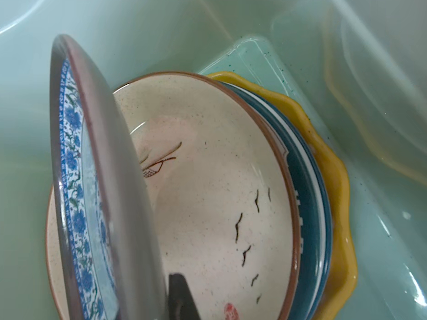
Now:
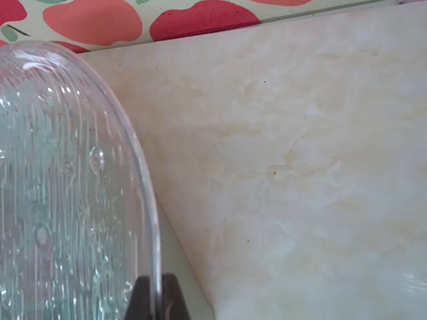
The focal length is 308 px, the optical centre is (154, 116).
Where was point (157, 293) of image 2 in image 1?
on the gripper
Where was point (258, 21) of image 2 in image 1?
out of view
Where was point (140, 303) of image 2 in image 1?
on the gripper
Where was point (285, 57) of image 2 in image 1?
out of view
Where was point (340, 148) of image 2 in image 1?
out of view
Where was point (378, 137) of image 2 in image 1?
out of view
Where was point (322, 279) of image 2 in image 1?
out of view
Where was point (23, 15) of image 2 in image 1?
out of view
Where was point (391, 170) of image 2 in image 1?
out of view
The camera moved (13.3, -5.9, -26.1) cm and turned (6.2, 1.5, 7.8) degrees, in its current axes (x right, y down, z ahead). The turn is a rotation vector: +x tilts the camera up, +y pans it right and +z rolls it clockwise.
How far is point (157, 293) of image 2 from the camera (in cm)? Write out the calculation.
Same point in image 1: it moves with the camera, so can't triangulate
Depth ≈ 8.6 cm
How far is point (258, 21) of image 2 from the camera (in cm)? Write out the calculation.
Same point in image 1: out of view, so can't triangulate
Depth ≈ 45.0 cm
